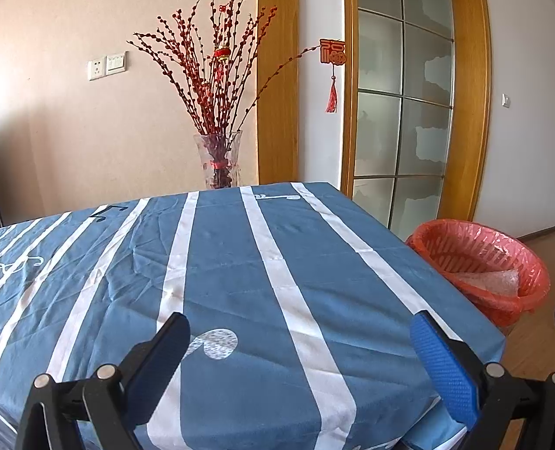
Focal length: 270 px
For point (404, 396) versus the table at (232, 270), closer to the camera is point (404, 396).
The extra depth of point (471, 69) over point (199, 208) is 59.2 cm.
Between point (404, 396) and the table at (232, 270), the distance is 24.5 cm.
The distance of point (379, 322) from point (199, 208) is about 42.7 cm.
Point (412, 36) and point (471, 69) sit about 43.4 cm from each other.
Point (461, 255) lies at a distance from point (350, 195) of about 72.0 cm.
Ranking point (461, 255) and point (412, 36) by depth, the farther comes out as point (412, 36).
